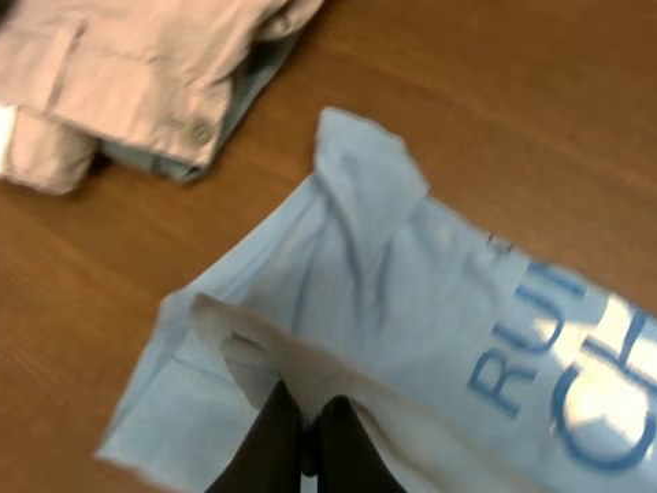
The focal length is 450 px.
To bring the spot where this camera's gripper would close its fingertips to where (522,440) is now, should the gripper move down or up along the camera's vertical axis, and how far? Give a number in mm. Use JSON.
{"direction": "down", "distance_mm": 71}

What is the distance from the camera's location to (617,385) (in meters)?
0.248

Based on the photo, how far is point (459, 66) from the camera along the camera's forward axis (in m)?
0.305

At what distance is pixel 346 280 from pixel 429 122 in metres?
0.118

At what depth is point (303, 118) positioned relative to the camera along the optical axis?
299 millimetres

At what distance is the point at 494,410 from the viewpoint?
24.7cm

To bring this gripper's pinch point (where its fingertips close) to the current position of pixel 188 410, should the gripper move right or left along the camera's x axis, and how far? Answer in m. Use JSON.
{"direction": "left", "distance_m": 0.077}

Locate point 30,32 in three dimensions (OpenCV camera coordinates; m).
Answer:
(-0.158, -0.114, 0.229)

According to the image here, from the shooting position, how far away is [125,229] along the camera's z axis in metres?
0.283

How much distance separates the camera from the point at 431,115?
29.5 cm

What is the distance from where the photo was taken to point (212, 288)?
0.270 m

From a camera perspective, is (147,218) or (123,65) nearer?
(123,65)

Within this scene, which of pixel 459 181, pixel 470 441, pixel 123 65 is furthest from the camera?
pixel 459 181

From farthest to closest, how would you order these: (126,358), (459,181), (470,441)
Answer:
(459,181), (126,358), (470,441)

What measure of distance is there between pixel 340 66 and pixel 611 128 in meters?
0.181

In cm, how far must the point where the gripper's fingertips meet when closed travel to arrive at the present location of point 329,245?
18.3

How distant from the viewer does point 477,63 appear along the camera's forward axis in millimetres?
305

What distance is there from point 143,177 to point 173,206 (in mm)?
31

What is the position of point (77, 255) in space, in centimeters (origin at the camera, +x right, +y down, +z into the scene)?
(-16.1, 0.6, 27.9)

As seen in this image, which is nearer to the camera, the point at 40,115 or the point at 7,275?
the point at 40,115

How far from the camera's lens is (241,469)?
0.196ft

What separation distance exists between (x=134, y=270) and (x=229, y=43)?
148mm

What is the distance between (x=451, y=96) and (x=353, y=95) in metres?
0.065

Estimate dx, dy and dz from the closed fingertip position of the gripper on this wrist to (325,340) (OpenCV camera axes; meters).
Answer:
(0.002, 0.021, 0.164)

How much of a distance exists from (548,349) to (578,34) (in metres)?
0.215

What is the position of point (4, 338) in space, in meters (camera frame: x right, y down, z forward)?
(-0.201, 0.057, 0.267)
